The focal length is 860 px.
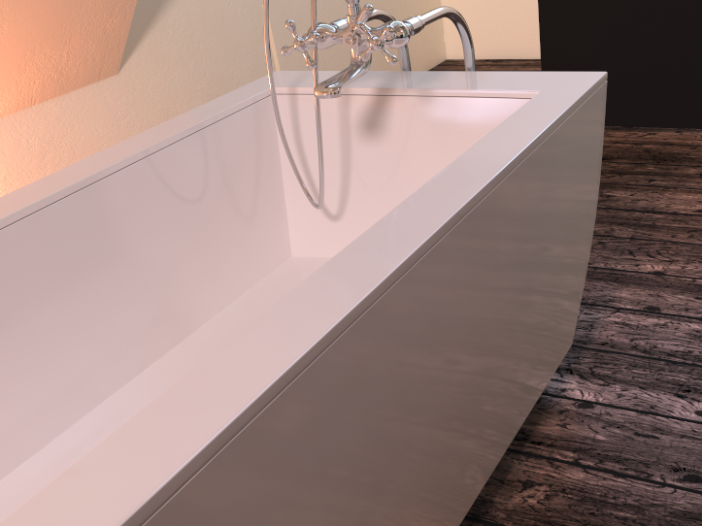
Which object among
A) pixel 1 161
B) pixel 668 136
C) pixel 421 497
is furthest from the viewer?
pixel 668 136

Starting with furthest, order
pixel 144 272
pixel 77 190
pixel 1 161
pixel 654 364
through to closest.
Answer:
pixel 1 161, pixel 654 364, pixel 144 272, pixel 77 190

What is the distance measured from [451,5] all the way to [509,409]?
3.65m

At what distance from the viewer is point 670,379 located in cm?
185

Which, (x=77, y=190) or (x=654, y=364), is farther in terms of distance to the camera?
(x=654, y=364)

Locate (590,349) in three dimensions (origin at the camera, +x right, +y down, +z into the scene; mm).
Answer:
(566, 205, 2003)

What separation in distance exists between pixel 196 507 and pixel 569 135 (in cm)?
104

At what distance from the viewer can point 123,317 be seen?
5.27ft

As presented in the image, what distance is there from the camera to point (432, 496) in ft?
4.13

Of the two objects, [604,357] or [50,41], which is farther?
[50,41]

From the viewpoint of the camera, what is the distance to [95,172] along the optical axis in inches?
60.4

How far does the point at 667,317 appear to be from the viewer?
2080mm

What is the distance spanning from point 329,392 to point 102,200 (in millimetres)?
789

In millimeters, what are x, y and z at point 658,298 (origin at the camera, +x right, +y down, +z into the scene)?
(789, 91, 2170)

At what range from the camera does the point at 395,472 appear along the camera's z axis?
43.8 inches

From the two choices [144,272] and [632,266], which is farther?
[632,266]

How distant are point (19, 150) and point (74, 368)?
1.26m

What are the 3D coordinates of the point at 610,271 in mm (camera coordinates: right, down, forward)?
(714, 23, 2338)

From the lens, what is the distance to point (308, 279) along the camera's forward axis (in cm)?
102

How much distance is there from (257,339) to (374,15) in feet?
3.48

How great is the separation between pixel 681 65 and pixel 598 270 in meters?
1.27

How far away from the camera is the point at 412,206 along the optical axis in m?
1.19

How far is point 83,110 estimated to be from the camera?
2749mm
